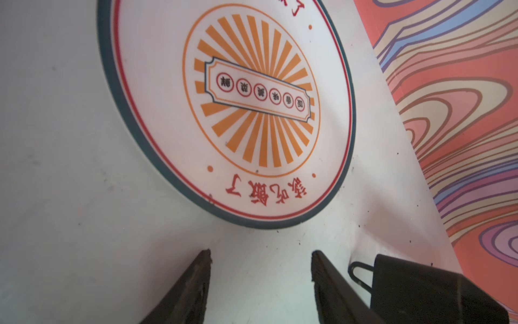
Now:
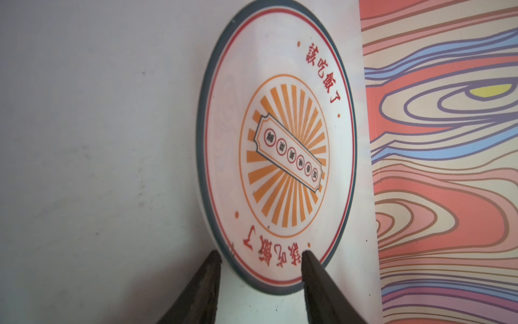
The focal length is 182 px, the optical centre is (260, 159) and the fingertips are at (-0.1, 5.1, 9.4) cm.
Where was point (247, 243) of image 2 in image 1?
[232, 191]
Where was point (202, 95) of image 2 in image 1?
[106, 63]
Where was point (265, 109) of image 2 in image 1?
[207, 54]
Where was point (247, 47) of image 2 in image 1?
out of view
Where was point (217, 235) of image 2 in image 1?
[185, 192]
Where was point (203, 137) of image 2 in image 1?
[128, 104]
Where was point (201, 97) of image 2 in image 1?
[106, 66]
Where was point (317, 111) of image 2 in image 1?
[279, 33]
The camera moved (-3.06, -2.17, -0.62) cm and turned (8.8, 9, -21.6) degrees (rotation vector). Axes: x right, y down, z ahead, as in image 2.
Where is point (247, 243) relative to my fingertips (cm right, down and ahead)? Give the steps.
Match in image 1: (232, 191)
Lens distortion: small
Corrected for the turn = (232, 191) rotated by (-8.8, -9, 21.6) degrees = (185, 203)
Disparity in x = 185 - 247 = -62 px
Pixels from centre = 185 - 260 = -75 px
Depth = (focal length × move right - pixels from centre × move ahead) / disparity = (182 × (-3.06) - (-75) × (-0.62)) / (-62) = (-556.92 - 46.5) / (-62) = -603.42 / (-62) = 9.7 cm
Right of the camera ≈ -0.7 cm
Down from the camera ≈ 4.2 cm
From the fingertips = (right, down, depth) - fingertips = (-0.7, 4.2, 9.7) - (-0.1, 5.1, 9.4) = (-0.6, -0.9, 0.3) cm
Between the fingers? maybe
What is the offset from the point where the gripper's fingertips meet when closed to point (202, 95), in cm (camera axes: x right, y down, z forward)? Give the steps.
Match in image 1: (106, 63)
Lens distortion: small
Corrected for the turn = (106, 63) rotated by (-8.8, -9, 21.6) degrees = (115, 30)
Disparity in x = 115 - 202 = -87 px
Pixels from centre = 115 - 260 = -145 px
Depth = (focal length × move right - pixels from centre × move ahead) / disparity = (182 × (-3.06) - (-145) × (-0.62)) / (-87) = (-556.92 - 89.9) / (-87) = -646.82 / (-87) = 7.4 cm
Right of the camera ≈ -2.4 cm
Down from the camera ≈ -2.4 cm
From the fingertips = (right, down, depth) - fingertips = (-2.4, -2.4, 7.4) - (-0.1, 5.1, 9.4) = (-2.3, -7.5, -2.0) cm
Between the fingers? no
